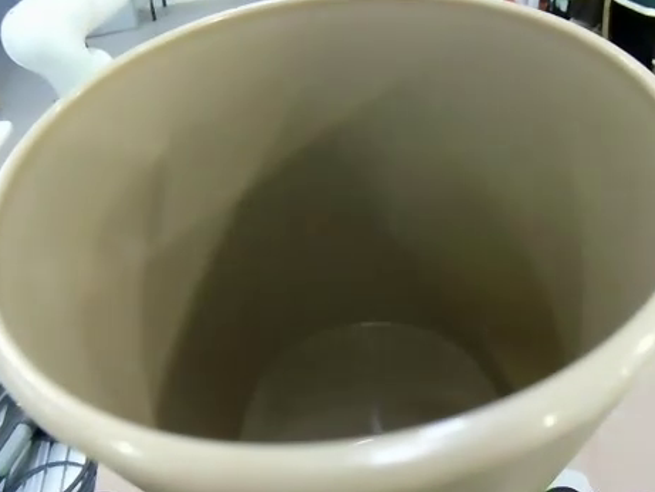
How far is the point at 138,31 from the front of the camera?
322.2cm

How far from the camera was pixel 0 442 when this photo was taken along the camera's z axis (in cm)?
49.8

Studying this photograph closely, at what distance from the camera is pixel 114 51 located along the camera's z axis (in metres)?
3.005

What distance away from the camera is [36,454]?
1.763ft

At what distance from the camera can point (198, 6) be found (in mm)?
3447

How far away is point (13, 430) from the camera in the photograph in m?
0.509

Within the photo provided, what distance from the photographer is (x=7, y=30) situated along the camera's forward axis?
592 millimetres

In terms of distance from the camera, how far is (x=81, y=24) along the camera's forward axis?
0.663 m

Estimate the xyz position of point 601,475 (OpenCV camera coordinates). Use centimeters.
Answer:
(22.1, 18.6, 34.9)

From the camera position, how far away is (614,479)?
34.3cm

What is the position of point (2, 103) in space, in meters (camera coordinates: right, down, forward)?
(-2.089, -0.927, 2.755)
